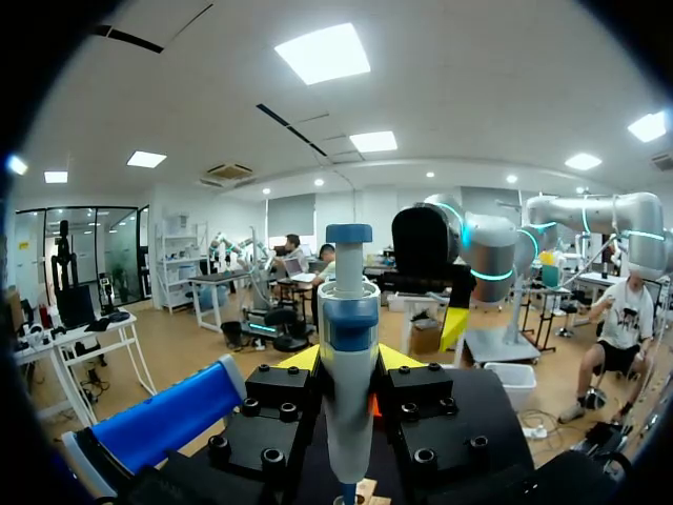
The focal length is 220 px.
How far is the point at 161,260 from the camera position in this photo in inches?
128.31

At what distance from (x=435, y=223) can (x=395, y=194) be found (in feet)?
16.983

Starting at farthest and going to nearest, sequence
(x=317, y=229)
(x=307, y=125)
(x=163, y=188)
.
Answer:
1. (x=317, y=229)
2. (x=163, y=188)
3. (x=307, y=125)

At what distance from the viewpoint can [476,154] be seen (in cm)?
288.3

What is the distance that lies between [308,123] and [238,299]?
385.5cm

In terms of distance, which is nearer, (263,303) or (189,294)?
(263,303)

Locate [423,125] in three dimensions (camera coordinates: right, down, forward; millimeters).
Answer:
(961, -1720, 2309)

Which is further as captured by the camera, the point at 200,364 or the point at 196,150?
the point at 196,150

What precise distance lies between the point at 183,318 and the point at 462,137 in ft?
17.062

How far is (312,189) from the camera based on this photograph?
5417 millimetres

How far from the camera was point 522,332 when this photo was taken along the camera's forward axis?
2.123 m

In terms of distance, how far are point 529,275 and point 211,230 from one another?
7.004 m

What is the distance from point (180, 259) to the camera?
3.504 metres

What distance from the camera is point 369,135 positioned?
260.9cm

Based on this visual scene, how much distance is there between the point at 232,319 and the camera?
325.4 cm

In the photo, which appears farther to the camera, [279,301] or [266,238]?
[266,238]

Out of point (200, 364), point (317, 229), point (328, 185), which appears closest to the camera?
point (200, 364)

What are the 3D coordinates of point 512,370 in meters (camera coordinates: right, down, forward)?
(1.282, 0.839, 1.219)

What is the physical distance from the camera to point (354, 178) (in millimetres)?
4486

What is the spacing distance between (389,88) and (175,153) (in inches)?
116.11

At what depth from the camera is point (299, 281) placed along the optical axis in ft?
8.044

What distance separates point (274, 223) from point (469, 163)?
16.815 ft

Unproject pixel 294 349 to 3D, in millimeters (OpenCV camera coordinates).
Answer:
(-425, 717, 1701)
